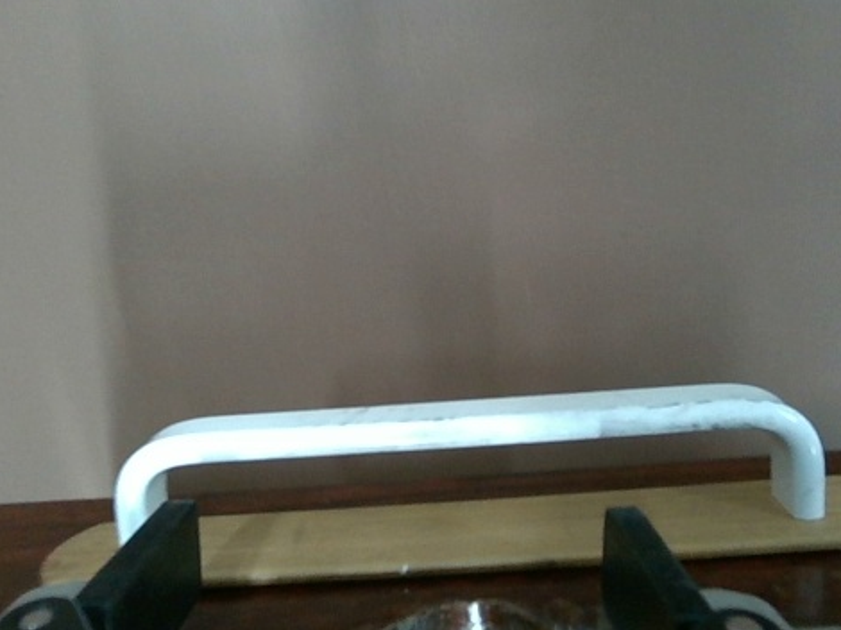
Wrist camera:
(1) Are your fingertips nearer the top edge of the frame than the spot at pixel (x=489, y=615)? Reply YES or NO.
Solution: YES.
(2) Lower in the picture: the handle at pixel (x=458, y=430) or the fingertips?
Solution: The fingertips.
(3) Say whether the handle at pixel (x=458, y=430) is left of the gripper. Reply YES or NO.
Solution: NO.
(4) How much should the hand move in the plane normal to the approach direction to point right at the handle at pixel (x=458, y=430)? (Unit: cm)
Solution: 1.4 centimetres to the right, 2.3 centimetres up.
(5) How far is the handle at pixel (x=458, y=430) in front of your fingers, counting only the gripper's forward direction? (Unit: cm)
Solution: 1.4 centimetres.
